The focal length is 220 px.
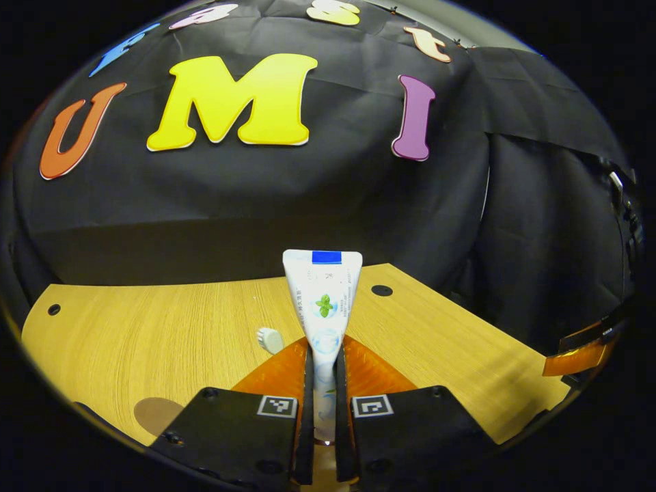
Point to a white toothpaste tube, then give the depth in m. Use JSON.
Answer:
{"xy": [322, 301], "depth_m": 0.112}

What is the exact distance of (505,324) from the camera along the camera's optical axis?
55.8 cm

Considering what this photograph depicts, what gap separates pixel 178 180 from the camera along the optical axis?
1.134ft

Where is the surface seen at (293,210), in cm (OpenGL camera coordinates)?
(-7.6, 9.0, -47.2)

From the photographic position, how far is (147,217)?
1.118 ft

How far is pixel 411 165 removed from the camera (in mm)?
534

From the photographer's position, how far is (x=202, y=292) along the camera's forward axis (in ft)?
1.396

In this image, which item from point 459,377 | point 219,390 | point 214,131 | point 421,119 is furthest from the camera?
point 421,119

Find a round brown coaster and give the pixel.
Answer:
(157,413)

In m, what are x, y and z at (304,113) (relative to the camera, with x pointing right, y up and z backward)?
(-0.050, 0.319, -0.384)

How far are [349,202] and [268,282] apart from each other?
0.968 ft

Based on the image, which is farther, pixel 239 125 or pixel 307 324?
pixel 239 125

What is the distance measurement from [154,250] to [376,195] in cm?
55.5

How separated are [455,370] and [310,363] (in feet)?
1.039

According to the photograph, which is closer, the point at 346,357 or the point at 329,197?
the point at 346,357

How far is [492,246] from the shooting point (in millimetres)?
640

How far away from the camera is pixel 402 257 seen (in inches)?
26.39

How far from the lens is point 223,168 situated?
0.375 meters

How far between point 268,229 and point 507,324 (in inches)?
34.50
